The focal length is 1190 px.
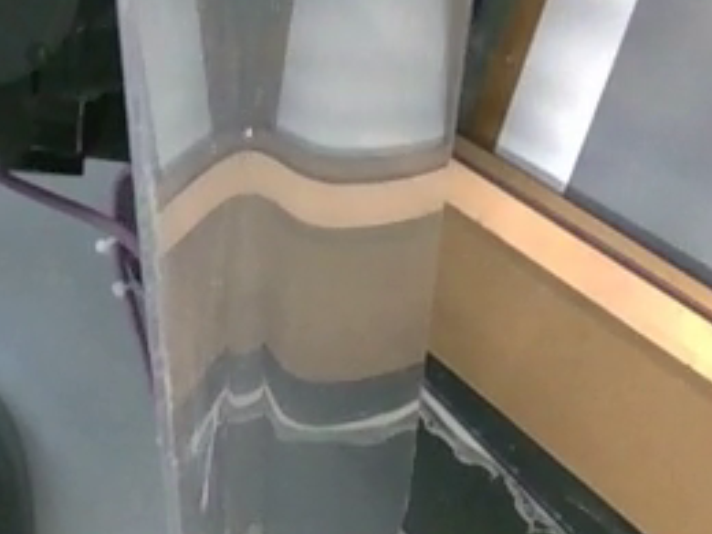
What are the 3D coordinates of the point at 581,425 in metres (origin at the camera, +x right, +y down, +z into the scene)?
(0.079, 0.057, 0.421)

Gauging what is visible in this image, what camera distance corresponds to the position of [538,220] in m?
0.44

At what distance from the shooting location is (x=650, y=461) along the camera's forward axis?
0.40m

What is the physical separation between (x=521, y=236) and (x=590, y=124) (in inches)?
1.84

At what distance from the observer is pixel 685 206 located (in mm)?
399

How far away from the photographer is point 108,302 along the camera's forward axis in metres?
0.69

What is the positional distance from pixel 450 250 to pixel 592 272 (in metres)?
0.07

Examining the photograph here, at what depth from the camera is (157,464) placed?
643 millimetres

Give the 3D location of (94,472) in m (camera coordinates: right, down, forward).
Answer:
(-0.157, 0.123, 0.696)

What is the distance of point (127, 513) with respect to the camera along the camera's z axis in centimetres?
66.7

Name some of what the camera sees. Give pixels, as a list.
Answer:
- thin clear sheet (291,94)

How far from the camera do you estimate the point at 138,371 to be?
26.02 inches

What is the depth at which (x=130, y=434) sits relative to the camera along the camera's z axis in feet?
2.19
